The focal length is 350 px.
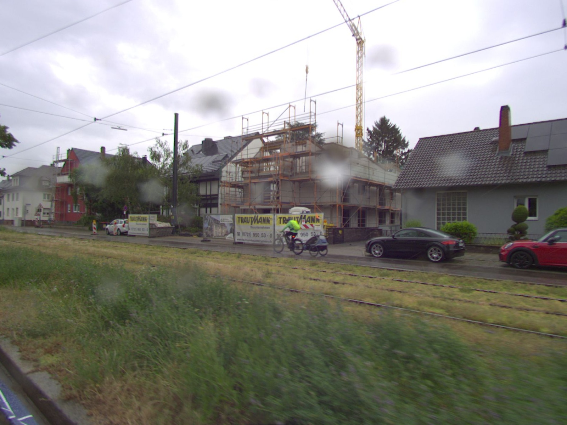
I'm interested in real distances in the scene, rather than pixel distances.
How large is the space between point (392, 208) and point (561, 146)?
52.5ft

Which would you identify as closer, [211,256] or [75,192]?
[211,256]

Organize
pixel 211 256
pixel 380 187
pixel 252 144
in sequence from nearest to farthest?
1. pixel 211 256
2. pixel 380 187
3. pixel 252 144

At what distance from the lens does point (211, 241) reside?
25.9m

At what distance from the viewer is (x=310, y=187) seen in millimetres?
29895

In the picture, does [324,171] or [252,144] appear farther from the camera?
[252,144]

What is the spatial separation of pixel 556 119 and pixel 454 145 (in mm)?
5889

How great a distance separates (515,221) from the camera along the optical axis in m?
20.2

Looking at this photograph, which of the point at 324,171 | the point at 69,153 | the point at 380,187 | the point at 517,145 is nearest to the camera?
the point at 517,145

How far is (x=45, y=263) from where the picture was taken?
8.51 meters

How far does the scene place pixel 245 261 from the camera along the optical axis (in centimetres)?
1282

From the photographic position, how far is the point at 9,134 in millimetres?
13644

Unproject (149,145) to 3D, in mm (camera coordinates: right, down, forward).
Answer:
(-15013, -7267, 39247)

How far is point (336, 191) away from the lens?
28974 mm

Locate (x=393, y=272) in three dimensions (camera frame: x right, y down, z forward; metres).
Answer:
(3.08, 1.64, 10.01)

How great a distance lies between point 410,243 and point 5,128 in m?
16.7

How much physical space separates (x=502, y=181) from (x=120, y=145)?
116ft

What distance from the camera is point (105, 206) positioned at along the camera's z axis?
4737 centimetres

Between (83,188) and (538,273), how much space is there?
2147 inches

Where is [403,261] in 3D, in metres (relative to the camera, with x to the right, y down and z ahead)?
(4.90, 1.94, 14.61)

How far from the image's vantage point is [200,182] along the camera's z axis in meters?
39.0

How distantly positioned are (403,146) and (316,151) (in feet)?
146

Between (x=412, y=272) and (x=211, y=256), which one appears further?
(x=211, y=256)
